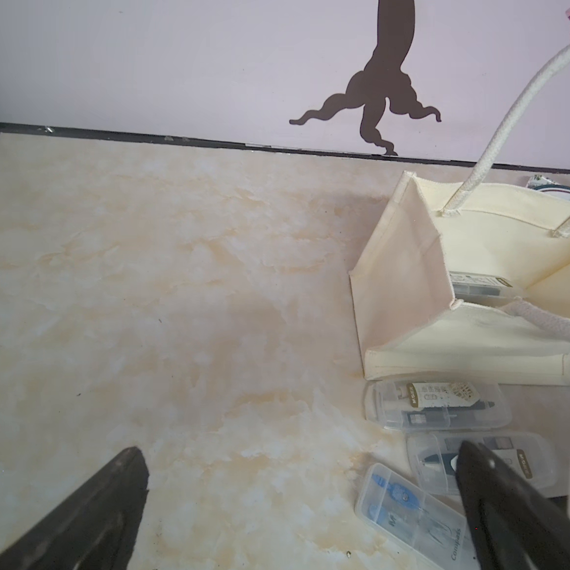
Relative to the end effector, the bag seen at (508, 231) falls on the right.
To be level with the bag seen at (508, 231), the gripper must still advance 0.25 metres.
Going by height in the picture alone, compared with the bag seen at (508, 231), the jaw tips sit lower.
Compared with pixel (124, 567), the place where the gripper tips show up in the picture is higher.
